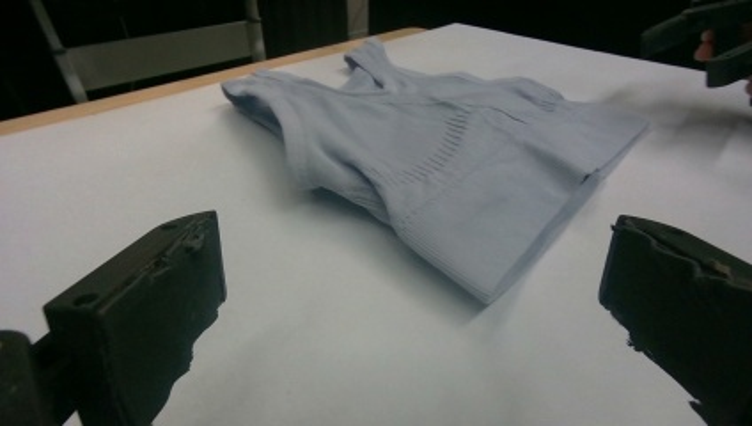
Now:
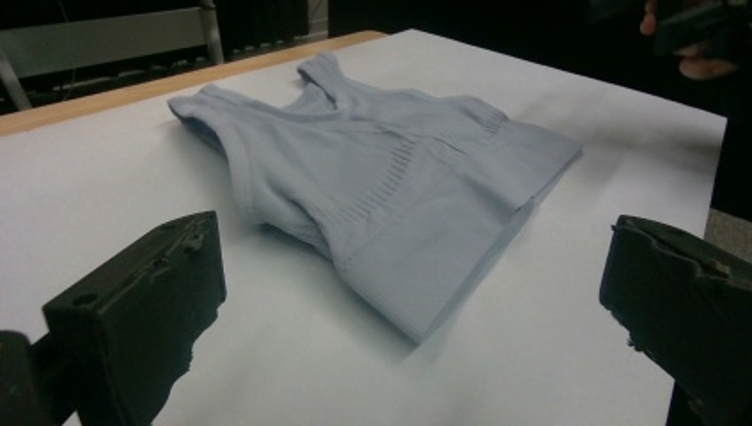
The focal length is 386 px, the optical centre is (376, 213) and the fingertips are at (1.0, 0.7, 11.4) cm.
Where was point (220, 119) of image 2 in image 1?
[273, 93]
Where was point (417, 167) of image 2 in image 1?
[474, 135]
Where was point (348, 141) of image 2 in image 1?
[400, 112]
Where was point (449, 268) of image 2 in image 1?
[514, 232]
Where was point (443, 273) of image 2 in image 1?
[507, 236]
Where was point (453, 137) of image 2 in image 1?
[508, 112]
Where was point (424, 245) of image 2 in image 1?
[486, 208]
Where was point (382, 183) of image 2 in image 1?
[437, 150]
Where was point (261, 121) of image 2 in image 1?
[313, 95]
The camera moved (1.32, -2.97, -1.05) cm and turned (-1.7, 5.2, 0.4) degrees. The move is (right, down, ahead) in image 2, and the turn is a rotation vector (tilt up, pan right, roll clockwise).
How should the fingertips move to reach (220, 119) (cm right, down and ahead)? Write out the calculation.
Same point in image 1: (273, 93)
Lens distortion: small
With the camera's turn undone = (273, 93) rotated by (1.7, -5.2, -0.4) degrees = (232, 77)
Shift in y = 77 - 119 = -42 px
Pixels from centre = 77 - 213 = -136 px
Depth = (focal length * move down - pixels from centre * move ahead) / shift = (386 * (-2.97) - (-136) * (-1.05)) / (-42) = (-1146.42 - 142.8) / (-42) = -1289.22 / (-42) = 30.7 cm
Right of the camera = (x - centre x) * depth / focal length = (220 - 376) * 30.7 / 386 = -12.4 cm
Down from the camera = (y - centre y) * depth / focal length = (119 - 213) * 30.7 / 386 = -7.5 cm
Offset = (right, down, depth) - fingertips = (-12.4, -7.5, 30.7) - (1.0, 0.7, 11.4) = (-13.4, -8.2, 19.3) cm
Between the fingers? no
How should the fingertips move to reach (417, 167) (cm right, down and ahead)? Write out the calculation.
Same point in image 1: (474, 135)
Lens distortion: small
With the camera's turn undone = (474, 135) rotated by (1.7, -5.2, -0.4) degrees = (437, 124)
Shift in y = 124 - 167 = -43 px
Pixels from centre = 124 - 213 = -89 px
Depth = (focal length * move down - pixels from centre * move ahead) / shift = (386 * (-2.97) - (-89) * (-1.05)) / (-43) = (-1146.42 - 93.45) / (-43) = -1239.87 / (-43) = 28.8 cm
Right of the camera = (x - centre x) * depth / focal length = (417 - 376) * 28.8 / 386 = 3.1 cm
Down from the camera = (y - centre y) * depth / focal length = (167 - 213) * 28.8 / 386 = -3.4 cm
Offset = (right, down, depth) - fingertips = (3.1, -3.4, 28.8) - (1.0, 0.7, 11.4) = (2.1, -4.1, 17.4) cm
Between the fingers? no
